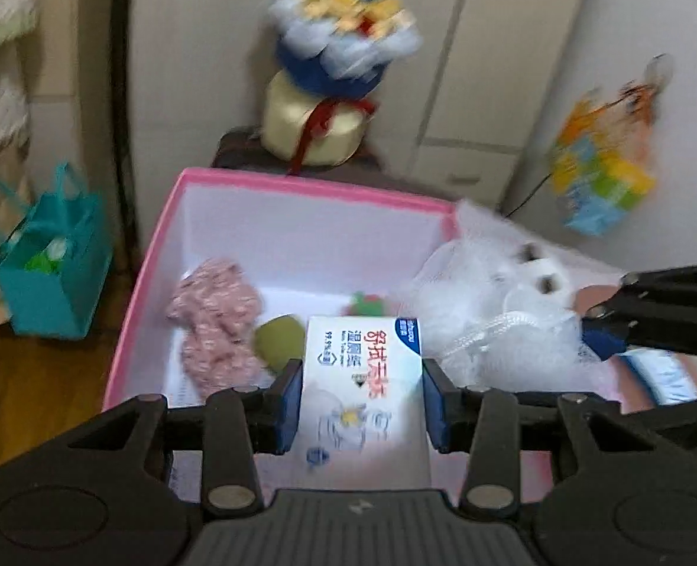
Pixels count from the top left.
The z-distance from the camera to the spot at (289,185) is 0.309 m.
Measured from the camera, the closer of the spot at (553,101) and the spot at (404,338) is the spot at (404,338).
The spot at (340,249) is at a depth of 0.350 m.
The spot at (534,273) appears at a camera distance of 0.366 m.
